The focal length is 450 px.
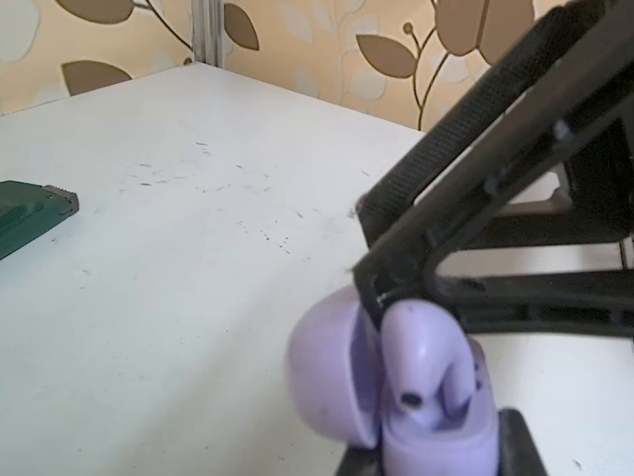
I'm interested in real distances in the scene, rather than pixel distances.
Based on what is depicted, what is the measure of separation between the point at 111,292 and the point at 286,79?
0.538m

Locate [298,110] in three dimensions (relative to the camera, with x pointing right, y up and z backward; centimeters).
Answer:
(-2.3, 18.1, -69.7)

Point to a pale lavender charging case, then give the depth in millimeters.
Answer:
[437, 474], 71 millimeters

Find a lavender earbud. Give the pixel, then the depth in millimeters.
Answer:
(417, 370), 76 millimeters

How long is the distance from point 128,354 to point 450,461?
313 mm

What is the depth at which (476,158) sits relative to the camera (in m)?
0.076

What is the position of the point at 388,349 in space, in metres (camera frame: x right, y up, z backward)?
(0.013, -0.018, -0.082)

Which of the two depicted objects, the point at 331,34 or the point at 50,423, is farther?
the point at 331,34

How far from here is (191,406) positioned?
320 mm

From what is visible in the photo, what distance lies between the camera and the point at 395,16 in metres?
0.679

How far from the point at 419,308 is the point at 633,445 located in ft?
1.012

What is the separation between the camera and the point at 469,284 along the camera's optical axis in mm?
86

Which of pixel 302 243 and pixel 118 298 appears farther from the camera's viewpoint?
pixel 302 243

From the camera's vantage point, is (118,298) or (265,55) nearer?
(118,298)

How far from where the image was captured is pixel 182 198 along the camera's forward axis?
498 millimetres

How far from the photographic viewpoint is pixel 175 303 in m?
0.387

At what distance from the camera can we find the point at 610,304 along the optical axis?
7.6cm

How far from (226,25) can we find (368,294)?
85.7cm

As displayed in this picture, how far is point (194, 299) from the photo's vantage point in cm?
39.1
